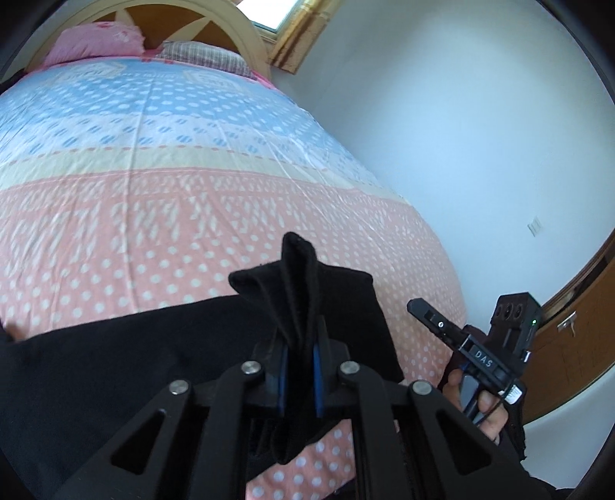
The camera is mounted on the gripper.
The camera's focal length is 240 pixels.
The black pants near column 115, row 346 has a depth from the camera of one hundred twenty-eight millimetres.
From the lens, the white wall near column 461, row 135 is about one thousand thirty-five millimetres away.
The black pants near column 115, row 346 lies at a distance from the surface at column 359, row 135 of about one thousand nine hundred fifty-eight millimetres.
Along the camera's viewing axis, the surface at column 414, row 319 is three hundred fifty-two millimetres out.
